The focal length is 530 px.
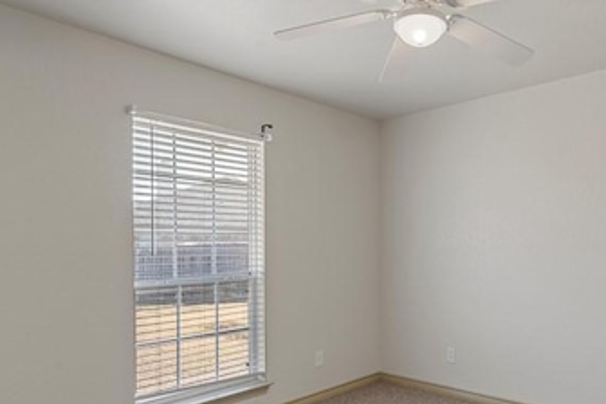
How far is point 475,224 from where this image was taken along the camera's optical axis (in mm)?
3948

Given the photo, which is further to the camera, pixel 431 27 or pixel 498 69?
pixel 498 69

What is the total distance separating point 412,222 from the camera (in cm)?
445

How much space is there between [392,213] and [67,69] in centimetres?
264

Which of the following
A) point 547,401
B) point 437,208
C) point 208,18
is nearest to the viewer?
point 208,18

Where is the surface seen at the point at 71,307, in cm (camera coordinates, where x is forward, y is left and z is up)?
(301, 118, -57)

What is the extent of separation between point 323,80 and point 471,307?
2.04 metres

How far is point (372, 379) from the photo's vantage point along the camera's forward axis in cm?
455

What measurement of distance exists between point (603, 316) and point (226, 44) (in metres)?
2.88

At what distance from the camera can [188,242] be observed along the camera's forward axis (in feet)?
11.6

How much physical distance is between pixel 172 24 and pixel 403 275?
2.66 m

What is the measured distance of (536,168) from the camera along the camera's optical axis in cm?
358

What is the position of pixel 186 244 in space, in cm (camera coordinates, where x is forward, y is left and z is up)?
(352, 70, -28)

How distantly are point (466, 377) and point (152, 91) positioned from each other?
3014mm

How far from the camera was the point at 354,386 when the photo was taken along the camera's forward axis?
4.38 metres

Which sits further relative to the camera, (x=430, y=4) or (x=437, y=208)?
(x=437, y=208)

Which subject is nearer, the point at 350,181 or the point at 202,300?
the point at 202,300

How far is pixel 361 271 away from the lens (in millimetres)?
4541

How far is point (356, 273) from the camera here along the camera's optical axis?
4495 mm

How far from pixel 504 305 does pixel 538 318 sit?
0.94 feet

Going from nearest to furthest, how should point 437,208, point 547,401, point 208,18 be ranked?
point 208,18 < point 547,401 < point 437,208

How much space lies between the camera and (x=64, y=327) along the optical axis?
298cm

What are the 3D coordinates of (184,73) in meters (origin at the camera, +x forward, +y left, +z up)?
(3.56, 0.70, 0.79)
